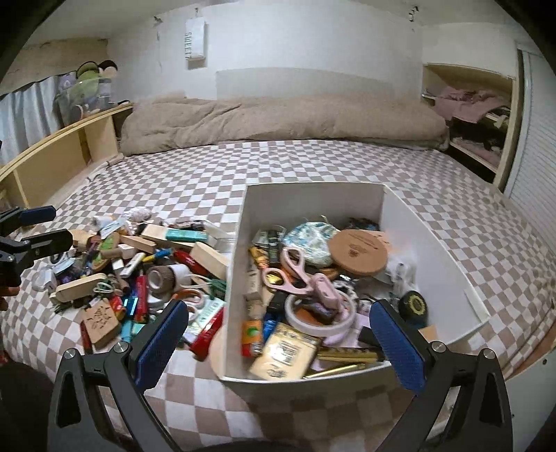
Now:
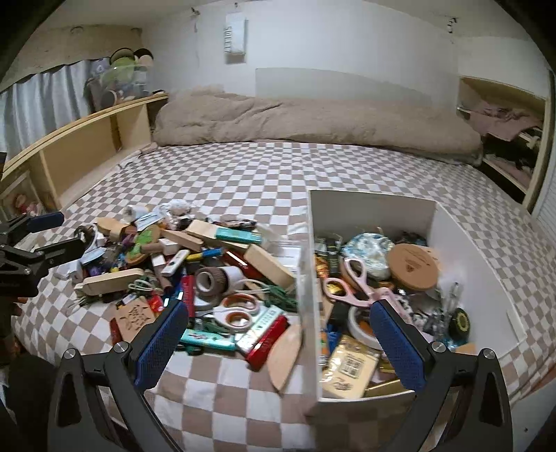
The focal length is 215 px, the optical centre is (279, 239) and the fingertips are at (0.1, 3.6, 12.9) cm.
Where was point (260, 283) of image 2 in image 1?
[204, 278]
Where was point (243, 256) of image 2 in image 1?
[190, 254]
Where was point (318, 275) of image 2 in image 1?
[258, 266]
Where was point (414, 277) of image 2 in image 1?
[359, 262]
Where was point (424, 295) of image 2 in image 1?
[372, 279]
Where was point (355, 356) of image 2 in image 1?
[290, 343]
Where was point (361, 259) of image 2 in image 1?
[301, 247]
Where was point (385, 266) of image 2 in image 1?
[326, 253]
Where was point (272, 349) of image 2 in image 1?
[214, 339]
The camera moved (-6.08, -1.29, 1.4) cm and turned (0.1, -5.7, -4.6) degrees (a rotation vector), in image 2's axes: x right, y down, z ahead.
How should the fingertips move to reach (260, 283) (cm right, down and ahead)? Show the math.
Same point in image 1: (204, 278)
Lens distortion: too large to triangulate
Estimated depth ≈ 32.8 cm
Right of the camera ≈ -3.1 cm
Down from the camera ≈ 6.9 cm
From the fingertips = (right, down, depth) - fingertips = (-3.1, 6.9, 32.8) - (0.1, 3.6, 12.9) = (-3.2, 3.3, 19.9) cm
Between the fingers? no
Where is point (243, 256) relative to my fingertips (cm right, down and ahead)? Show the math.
Same point in image 1: (190, 254)
Lens distortion: too large to triangulate
Estimated depth ≈ 33.4 cm
Right of the camera = (x - centre x) · depth / focal length = (243 - 279) · 33.4 / 215 = -5.6 cm
Down from the camera = (y - centre y) · depth / focal length = (256 - 239) · 33.4 / 215 = 2.6 cm
From the fingertips = (right, down, depth) - fingertips = (-5.6, 2.6, 33.4) - (0.1, 3.6, 12.9) = (-5.7, -1.0, 20.5) cm
Between the fingers? no
